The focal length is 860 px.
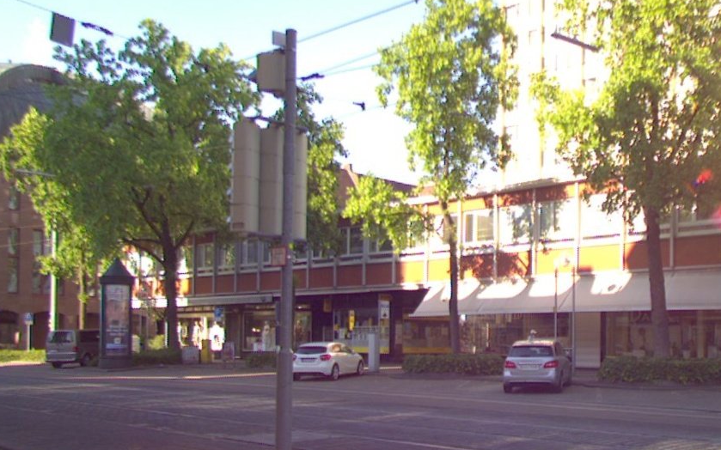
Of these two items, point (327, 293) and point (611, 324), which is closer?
point (611, 324)

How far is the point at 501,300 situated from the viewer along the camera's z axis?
122 ft

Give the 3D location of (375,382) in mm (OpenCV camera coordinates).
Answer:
(627, 6362, 35597)

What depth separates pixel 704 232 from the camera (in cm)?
3029

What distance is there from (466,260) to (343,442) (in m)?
27.8

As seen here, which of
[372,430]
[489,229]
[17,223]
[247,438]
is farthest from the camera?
[17,223]

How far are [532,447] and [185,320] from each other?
50.9 m

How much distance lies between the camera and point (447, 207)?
3466cm

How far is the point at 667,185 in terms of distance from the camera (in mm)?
24004

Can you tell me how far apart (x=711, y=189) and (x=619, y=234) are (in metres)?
9.46

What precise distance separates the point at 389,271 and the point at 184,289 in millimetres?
18646

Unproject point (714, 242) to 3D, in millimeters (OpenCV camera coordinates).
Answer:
(12836, 533, 29736)

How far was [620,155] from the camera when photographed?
25163mm

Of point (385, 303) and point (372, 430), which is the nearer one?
point (372, 430)

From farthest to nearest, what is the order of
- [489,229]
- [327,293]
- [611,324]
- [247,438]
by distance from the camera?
[327,293]
[489,229]
[611,324]
[247,438]

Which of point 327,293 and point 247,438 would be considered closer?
point 247,438

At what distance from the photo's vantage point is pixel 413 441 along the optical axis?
12.0 metres

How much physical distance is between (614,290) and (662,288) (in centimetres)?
610

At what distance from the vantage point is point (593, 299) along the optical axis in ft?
109

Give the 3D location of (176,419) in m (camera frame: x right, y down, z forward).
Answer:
(-3.39, 3.56, 16.52)

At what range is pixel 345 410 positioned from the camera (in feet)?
63.1

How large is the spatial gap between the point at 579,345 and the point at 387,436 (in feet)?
82.5

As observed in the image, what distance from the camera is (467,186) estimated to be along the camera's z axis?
34052 mm
